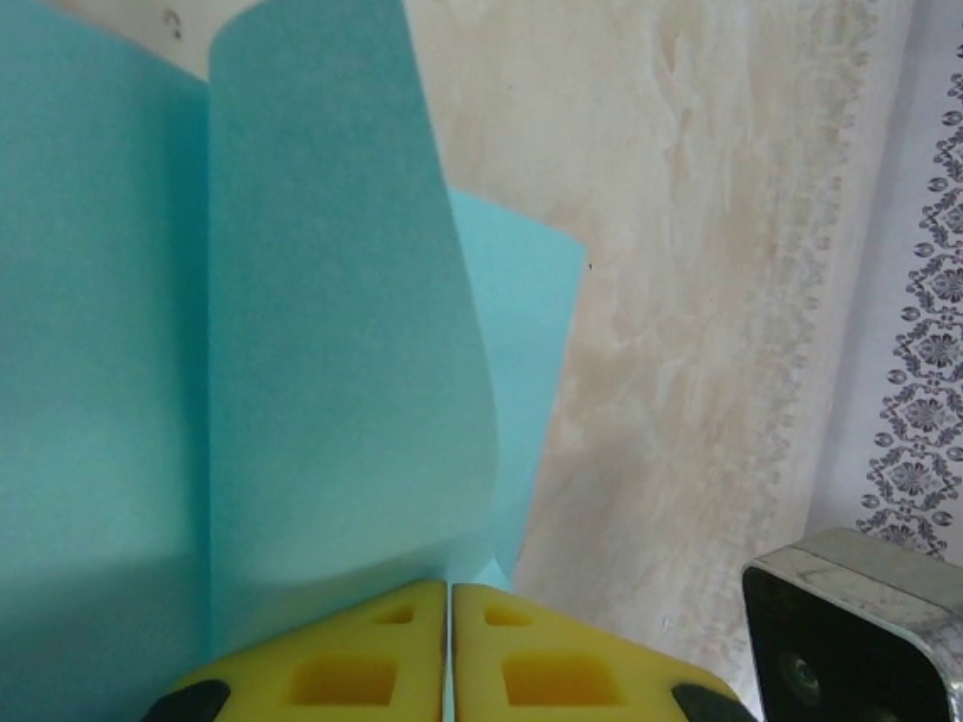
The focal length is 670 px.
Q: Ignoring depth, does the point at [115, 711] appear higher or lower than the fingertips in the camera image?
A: lower
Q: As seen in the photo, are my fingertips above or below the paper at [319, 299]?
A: below
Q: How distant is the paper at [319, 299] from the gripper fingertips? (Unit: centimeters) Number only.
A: 5.3
